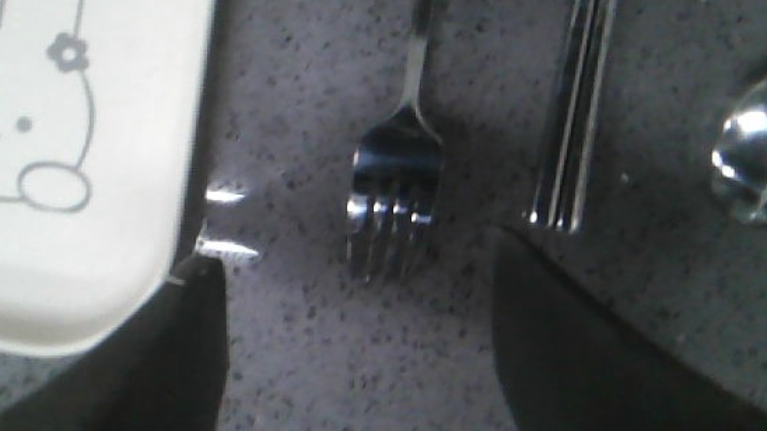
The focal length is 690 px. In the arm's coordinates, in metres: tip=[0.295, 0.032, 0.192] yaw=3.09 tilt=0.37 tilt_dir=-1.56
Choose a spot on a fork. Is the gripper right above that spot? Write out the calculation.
Fork: pixel (398, 161)
Where the gripper would land: (372, 229)
Gap right in the image ~ 0.008 m
Gap up in the image ~ 0.019 m
Image right, in the arm's axes = (cos(yaw), sin(yaw)) = (cos(3.09), sin(3.09)) = (-0.999, 0.052)
Image up, in the arm's axes = (-sin(yaw), cos(yaw)) = (-0.052, -0.999)
Move = gap right * image right + gap up * image up = 0.008 * (-0.999, 0.052) + 0.019 * (-0.052, -0.999) = (-0.009, -0.019) m
Goal = tip + move = (0.295, 0.032) + (-0.009, -0.019) = (0.286, 0.013) m
Distance to move = sqrt((-0.009)**2 + (-0.019)**2) = 0.021 m
Lined up (within 0.02 m)? 0.021 >= 0.02, so no
